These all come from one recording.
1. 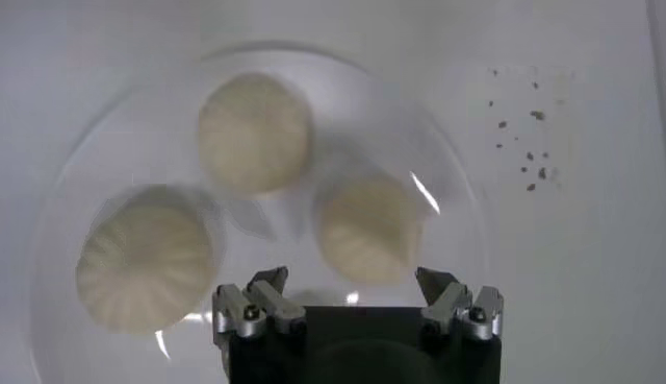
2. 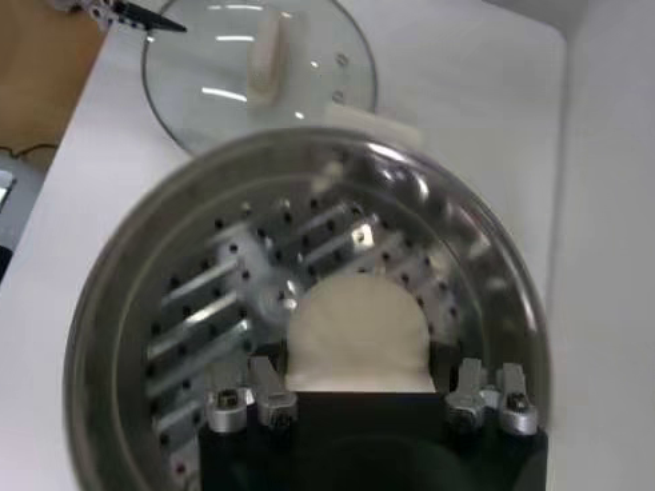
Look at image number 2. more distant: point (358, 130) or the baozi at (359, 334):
Point (358, 130).
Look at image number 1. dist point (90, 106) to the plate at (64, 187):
6.9 cm.
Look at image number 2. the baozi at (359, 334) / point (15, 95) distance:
144.1 cm.
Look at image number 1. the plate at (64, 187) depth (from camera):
22.2 cm.
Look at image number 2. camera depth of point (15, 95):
125.8 cm.
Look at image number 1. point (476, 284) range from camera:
29.6 cm.
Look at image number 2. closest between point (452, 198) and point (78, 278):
Point (452, 198).
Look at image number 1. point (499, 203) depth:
31.0 cm.
